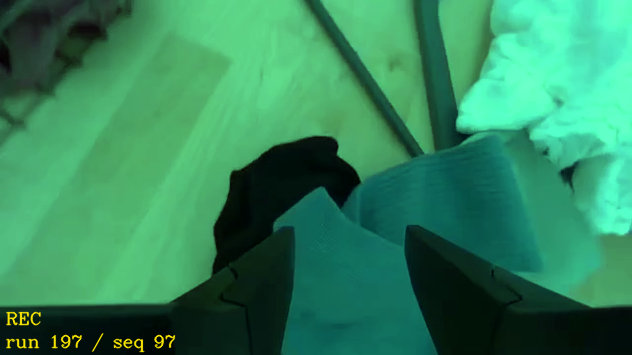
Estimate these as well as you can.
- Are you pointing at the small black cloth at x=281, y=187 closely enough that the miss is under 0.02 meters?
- nope
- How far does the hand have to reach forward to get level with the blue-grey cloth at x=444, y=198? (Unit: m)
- 0.089 meters
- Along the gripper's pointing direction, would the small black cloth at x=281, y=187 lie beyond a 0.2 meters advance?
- nope
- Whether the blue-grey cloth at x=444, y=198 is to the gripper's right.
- yep
